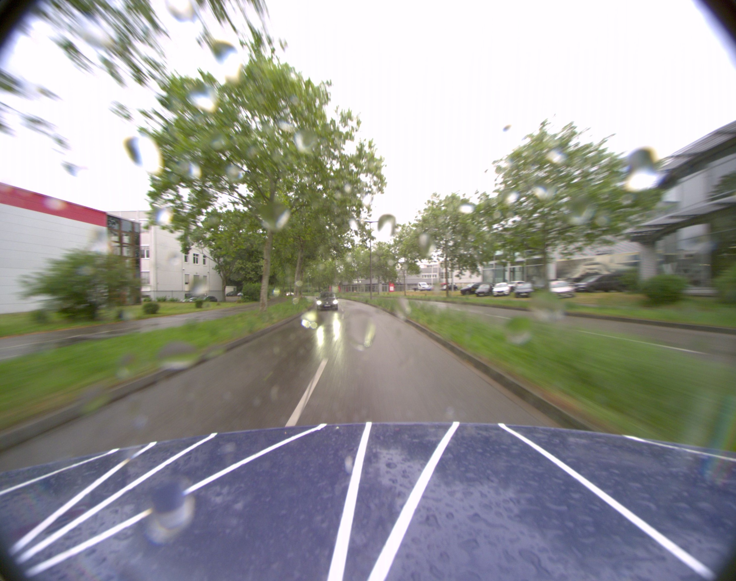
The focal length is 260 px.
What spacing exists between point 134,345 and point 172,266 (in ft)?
142

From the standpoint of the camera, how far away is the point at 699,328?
7999 millimetres

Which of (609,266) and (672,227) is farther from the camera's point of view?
(609,266)

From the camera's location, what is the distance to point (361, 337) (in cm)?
926

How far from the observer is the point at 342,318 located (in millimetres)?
15869

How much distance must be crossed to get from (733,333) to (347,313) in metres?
16.7

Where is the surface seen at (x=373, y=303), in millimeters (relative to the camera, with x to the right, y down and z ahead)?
(392, 1080, 26746)

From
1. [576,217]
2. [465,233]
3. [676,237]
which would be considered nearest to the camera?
[576,217]

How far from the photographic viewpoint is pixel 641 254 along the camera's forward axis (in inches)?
1047

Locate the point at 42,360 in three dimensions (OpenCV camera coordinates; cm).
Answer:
(-776, 159, 613)

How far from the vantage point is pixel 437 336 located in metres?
7.90

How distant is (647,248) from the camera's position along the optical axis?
2616 centimetres

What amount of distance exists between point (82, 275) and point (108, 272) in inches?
36.4

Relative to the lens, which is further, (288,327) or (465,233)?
(465,233)

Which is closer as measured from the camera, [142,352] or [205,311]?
[142,352]

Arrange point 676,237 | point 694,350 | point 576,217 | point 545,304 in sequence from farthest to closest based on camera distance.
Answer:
point 676,237
point 545,304
point 576,217
point 694,350

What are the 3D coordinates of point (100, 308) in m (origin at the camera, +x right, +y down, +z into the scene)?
(-13.68, 0.78, 13.16)

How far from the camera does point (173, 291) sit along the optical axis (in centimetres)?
4253

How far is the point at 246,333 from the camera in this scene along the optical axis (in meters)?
9.79

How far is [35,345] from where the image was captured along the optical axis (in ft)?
26.7

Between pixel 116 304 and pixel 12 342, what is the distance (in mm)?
5126

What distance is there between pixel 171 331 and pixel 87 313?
6.06 meters

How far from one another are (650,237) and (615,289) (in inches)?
208
